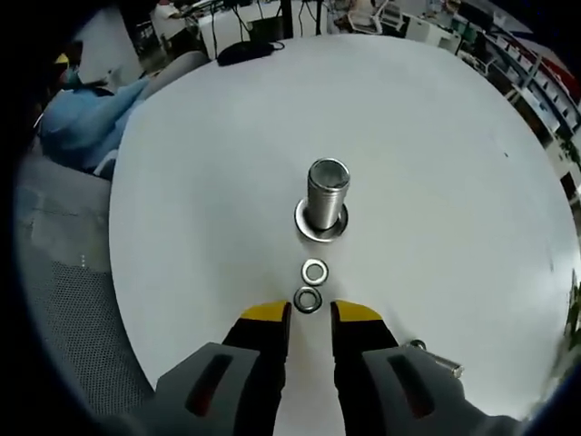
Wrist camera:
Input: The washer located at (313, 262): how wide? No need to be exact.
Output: 18 millimetres.
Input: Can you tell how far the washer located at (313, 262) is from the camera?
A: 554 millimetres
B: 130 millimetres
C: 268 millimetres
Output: B
